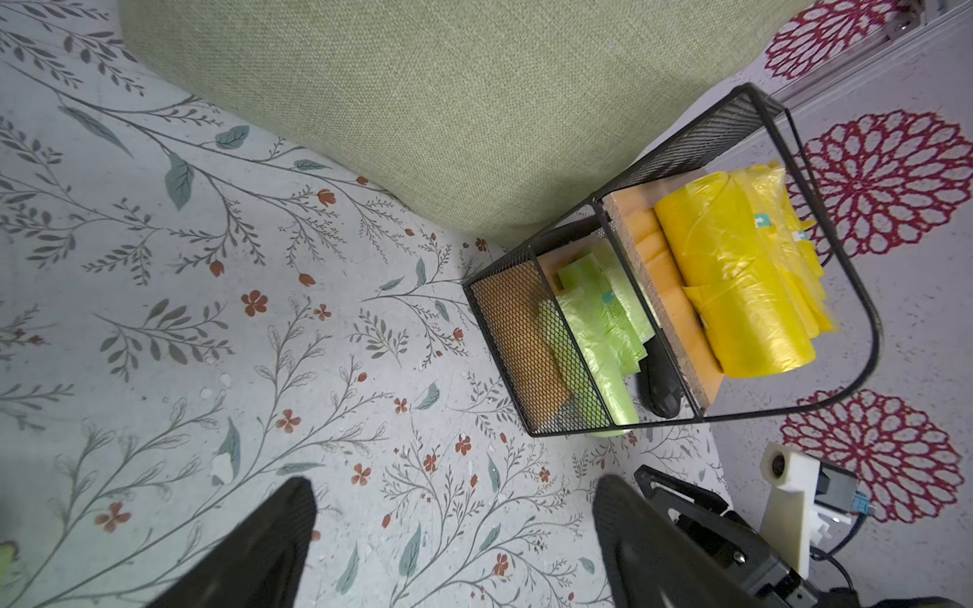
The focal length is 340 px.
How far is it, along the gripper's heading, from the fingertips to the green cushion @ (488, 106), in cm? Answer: roughly 17.8 centimeters
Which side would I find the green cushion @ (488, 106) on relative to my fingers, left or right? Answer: right
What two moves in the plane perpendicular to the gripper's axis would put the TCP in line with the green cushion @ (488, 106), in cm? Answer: right 1.6 centimeters, up 9.4 centimeters
